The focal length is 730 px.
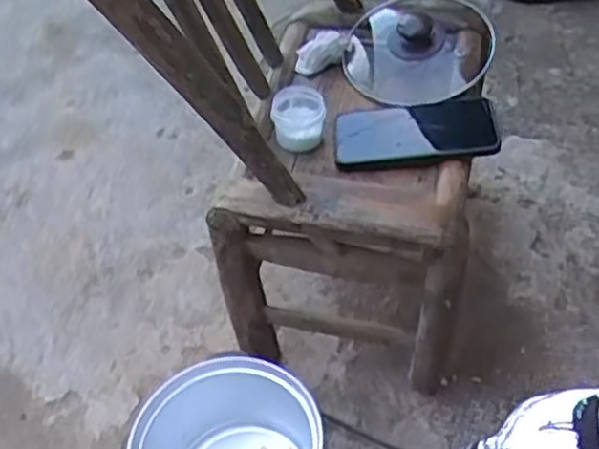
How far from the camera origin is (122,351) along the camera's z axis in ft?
3.201

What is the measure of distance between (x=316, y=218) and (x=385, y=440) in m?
0.303

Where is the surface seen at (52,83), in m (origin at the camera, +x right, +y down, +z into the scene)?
(-0.461, -0.263, 1.367)

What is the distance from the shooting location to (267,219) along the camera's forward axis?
702 millimetres

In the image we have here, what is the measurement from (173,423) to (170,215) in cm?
45.2

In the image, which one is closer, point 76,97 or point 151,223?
point 151,223

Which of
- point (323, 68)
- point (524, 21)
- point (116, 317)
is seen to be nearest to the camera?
point (323, 68)

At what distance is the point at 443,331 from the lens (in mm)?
751

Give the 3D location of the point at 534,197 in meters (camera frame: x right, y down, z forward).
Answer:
(0.344, -0.040, 1.078)

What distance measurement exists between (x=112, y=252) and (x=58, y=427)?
0.285 metres

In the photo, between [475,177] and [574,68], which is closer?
[475,177]

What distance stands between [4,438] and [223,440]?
30.0 centimetres

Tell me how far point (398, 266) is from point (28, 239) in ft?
2.135

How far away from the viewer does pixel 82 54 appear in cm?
137.7

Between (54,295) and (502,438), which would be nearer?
(502,438)

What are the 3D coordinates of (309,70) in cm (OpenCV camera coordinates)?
(1.1, -18.3, 87.1)

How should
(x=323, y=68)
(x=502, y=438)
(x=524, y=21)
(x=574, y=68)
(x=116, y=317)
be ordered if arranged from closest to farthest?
(x=502, y=438), (x=323, y=68), (x=116, y=317), (x=574, y=68), (x=524, y=21)

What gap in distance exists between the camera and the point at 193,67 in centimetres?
59.7

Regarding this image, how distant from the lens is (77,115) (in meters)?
1.312

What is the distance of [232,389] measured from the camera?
75.4 centimetres

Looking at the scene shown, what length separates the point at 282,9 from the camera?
1.499 meters

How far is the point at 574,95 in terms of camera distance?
124.9 cm

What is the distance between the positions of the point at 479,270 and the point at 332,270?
32.3cm
